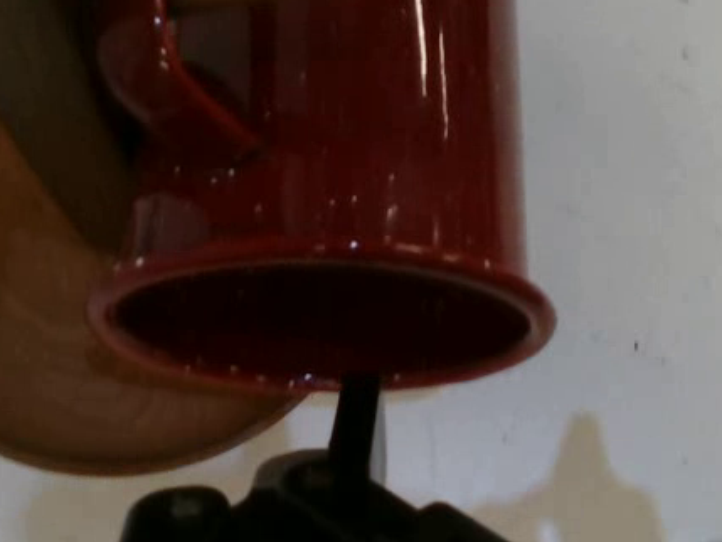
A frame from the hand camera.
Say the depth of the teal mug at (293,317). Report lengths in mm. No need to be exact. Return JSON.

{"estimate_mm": null}

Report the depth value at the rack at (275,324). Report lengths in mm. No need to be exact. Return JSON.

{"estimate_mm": null}

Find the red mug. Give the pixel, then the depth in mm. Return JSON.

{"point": [335, 122], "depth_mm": 191}

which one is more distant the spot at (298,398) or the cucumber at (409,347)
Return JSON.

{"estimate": null}

